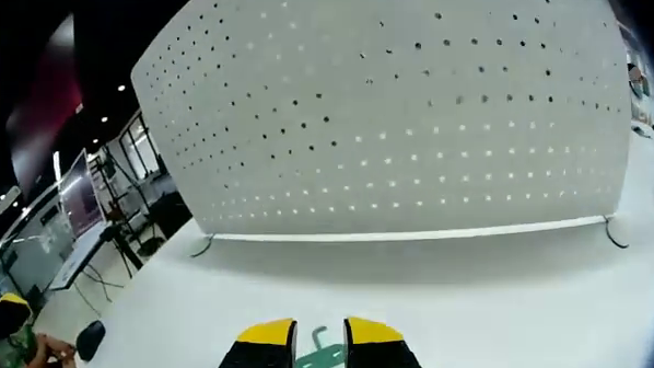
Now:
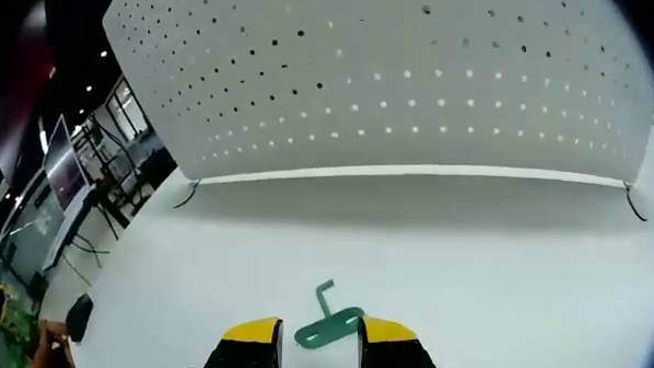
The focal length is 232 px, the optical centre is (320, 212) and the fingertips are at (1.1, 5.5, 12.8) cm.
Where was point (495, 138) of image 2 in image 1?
[486, 204]
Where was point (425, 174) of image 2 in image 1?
[422, 239]
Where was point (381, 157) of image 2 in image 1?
[382, 224]
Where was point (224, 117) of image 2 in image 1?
[235, 174]
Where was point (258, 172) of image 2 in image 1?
[269, 234]
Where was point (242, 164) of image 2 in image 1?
[254, 225]
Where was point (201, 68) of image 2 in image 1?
[214, 125]
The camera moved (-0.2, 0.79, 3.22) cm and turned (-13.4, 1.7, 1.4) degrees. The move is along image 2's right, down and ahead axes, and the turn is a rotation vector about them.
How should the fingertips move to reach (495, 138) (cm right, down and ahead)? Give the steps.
In image 1: (486, 204)
Lens distortion: too large to triangulate
Depth by eye: about 15.4 cm
Right of the camera: about 15.6 cm
Down from the camera: about -6.5 cm
From the fingertips = (right, down, depth) - fingertips = (15.6, -6.5, 15.4) - (1.1, 5.5, 12.8) = (14.5, -12.0, 2.6) cm
Between the fingers? no
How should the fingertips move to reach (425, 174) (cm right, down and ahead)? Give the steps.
In image 1: (422, 239)
Lens distortion: too large to triangulate
Depth by eye: about 21.0 cm
Right of the camera: about 10.5 cm
Down from the camera: about -3.7 cm
From the fingertips = (right, down, depth) - fingertips = (10.5, -3.7, 21.0) - (1.1, 5.5, 12.8) = (9.4, -9.2, 8.2) cm
Between the fingers? no
